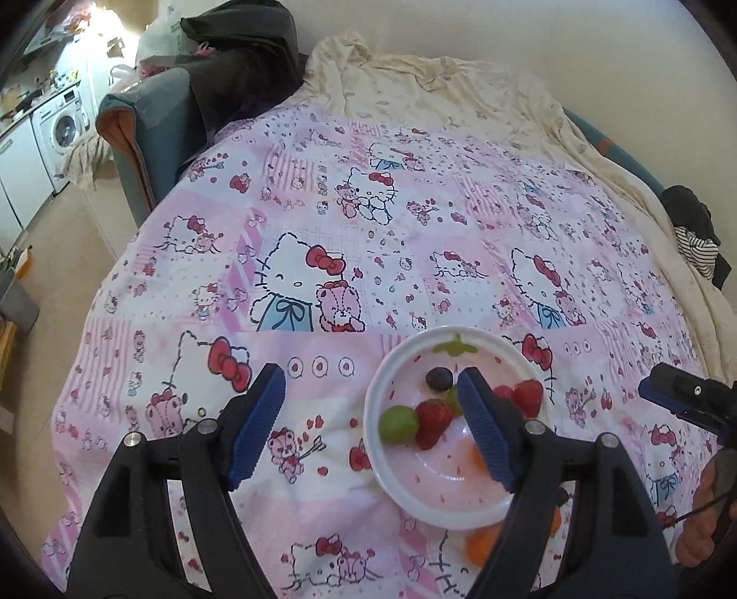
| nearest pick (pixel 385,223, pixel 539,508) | pixel 539,508 |
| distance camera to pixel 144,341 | 19.7 cm |
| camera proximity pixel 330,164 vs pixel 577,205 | pixel 330,164 |
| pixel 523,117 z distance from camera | 95.1 cm |
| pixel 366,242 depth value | 34.5 cm |
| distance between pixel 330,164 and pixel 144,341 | 38.4 cm |
